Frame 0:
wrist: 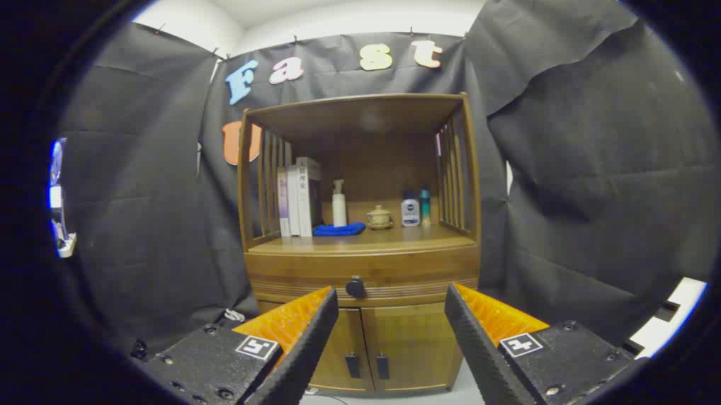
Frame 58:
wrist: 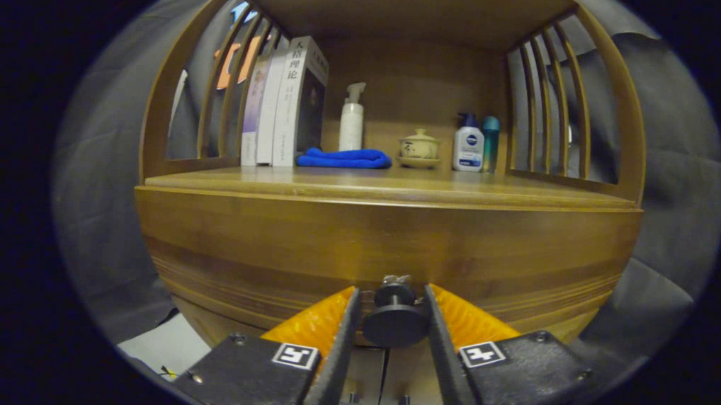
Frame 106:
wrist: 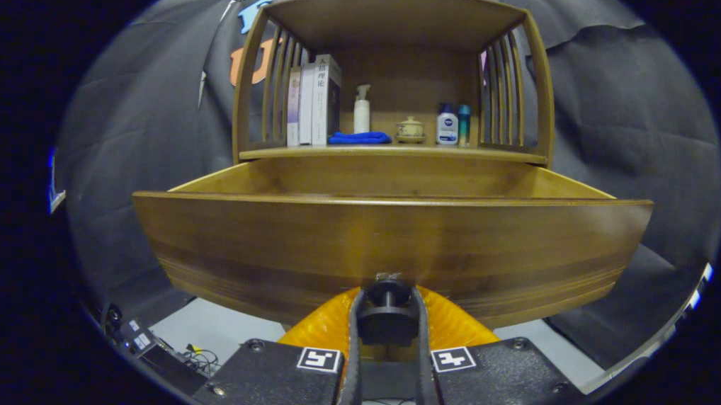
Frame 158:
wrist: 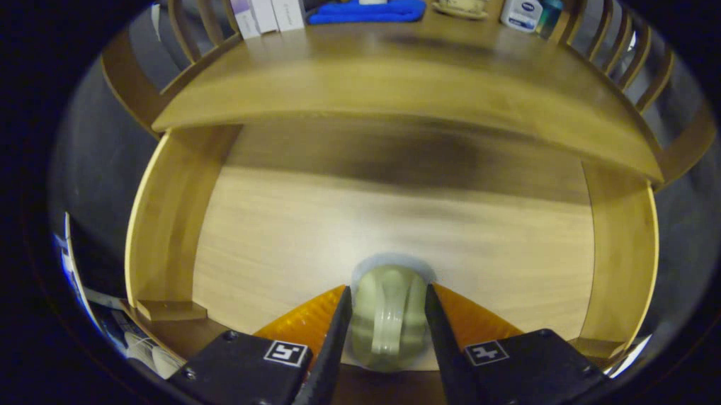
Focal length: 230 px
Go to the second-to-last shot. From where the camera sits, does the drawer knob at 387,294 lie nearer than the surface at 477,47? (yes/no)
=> yes
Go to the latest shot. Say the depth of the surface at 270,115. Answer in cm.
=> approximately 12.7 cm
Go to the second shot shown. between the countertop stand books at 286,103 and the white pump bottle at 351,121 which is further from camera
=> the white pump bottle
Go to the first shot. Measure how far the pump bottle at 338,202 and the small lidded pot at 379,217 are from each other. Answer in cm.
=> approximately 15.1 cm
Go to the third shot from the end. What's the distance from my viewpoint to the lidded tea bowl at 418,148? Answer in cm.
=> approximately 37.8 cm
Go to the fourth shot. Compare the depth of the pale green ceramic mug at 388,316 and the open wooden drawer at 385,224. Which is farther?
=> the open wooden drawer
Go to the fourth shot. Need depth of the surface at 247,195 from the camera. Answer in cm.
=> approximately 23.3 cm
